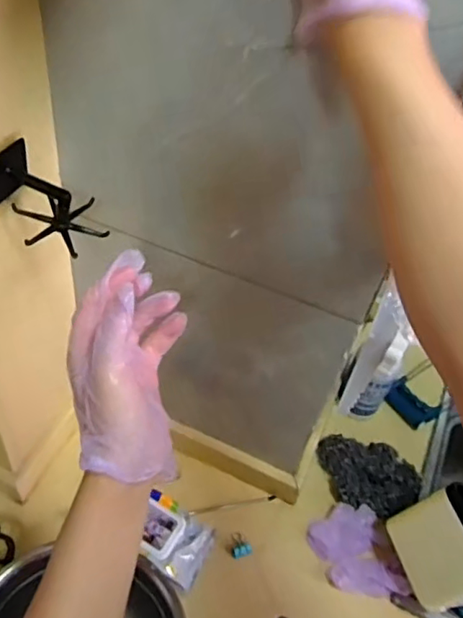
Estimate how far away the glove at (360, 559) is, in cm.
75.5
